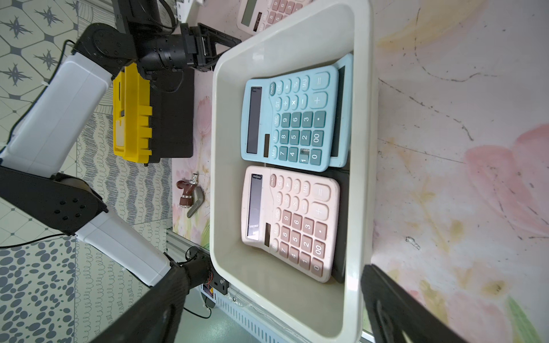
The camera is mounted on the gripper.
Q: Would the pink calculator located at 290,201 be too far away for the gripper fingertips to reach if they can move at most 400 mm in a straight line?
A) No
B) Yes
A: A) No
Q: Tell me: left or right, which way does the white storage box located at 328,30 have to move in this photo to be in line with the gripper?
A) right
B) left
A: B) left
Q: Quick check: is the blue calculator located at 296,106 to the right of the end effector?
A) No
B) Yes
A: B) Yes
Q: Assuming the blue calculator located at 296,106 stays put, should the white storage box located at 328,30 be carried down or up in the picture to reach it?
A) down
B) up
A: A) down
